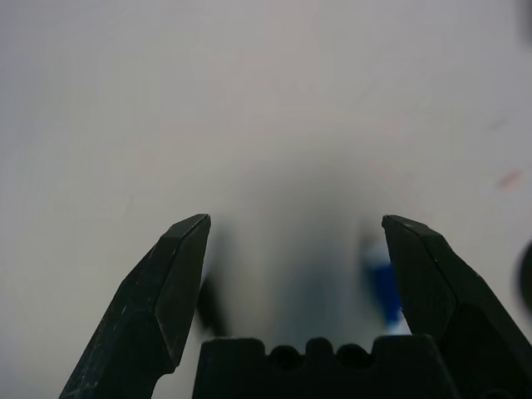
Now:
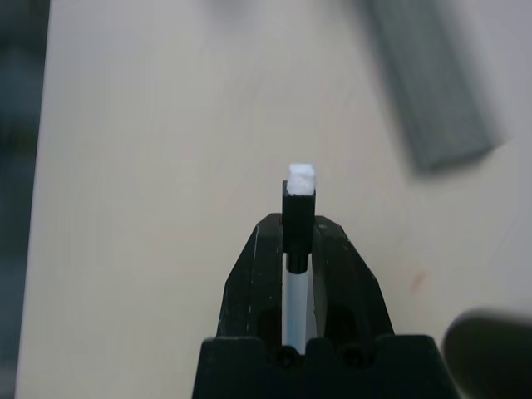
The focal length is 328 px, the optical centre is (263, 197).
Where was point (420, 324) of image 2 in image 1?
[507, 242]
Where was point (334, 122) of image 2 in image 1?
out of view
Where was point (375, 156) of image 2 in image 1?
[492, 20]
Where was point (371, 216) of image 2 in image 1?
[473, 103]
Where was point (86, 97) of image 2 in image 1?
out of view
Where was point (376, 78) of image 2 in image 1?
out of view
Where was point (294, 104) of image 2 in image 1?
out of view
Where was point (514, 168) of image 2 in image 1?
out of view
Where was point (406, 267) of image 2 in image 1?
[504, 172]
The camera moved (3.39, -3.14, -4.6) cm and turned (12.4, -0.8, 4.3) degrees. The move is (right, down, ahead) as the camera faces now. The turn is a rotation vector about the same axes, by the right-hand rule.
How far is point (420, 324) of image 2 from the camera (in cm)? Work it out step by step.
Same point in image 1: (507, 242)
Lens distortion: small
Corrected for the turn = (507, 242) rotated by (-12.4, 0.8, -4.3) degrees = (532, 298)
Disparity in x = 532 - 420 = 112 px
Pixels from centre = 532 - 263 = 269 px
Depth = (focal length · move right - pixels from centre · move ahead) / disparity = (328 · 3.39 - 269 · (-4.6)) / 112 = (1111.92 - (-1237.4)) / 112 = 2349.32 / 112 = 21.0 cm
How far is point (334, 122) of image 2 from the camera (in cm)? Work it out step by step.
Same point in image 1: out of view, so can't triangulate
Depth ≈ 21.9 cm
